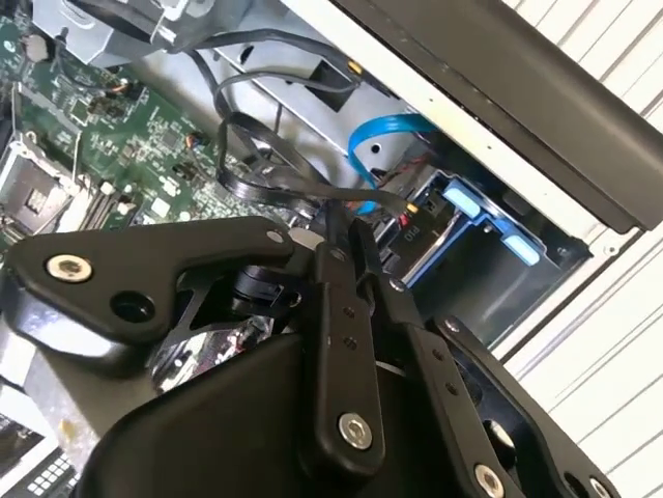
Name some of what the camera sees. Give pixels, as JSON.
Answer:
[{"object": "red-and-black wire plug", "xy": [409, 213]}, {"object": "black disk wire", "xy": [270, 156]}, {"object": "blue cable", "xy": [382, 126]}]

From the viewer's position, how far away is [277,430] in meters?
0.070

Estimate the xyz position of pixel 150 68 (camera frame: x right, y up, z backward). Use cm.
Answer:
(-14.7, 14.6, -33.3)

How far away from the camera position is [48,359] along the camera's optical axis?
6.7cm

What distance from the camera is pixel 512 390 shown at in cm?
10.5

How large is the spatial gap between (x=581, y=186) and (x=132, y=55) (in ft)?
0.877

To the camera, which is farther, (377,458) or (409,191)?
(409,191)

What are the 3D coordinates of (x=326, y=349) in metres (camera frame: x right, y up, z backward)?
(-0.001, -0.020, -0.082)

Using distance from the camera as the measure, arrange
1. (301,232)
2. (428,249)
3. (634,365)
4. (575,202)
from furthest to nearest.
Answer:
(634,365) > (428,249) > (575,202) > (301,232)

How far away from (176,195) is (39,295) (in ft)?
0.960

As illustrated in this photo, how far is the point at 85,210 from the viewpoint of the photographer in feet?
1.161

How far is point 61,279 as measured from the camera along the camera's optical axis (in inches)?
2.74

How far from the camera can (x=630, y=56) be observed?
0.274m

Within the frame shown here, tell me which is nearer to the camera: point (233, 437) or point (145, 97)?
point (233, 437)

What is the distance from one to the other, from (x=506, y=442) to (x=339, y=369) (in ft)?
0.160

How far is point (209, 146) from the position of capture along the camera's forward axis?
32.9 cm

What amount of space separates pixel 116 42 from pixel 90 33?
1.4 centimetres

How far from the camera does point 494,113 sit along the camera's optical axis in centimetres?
15.4
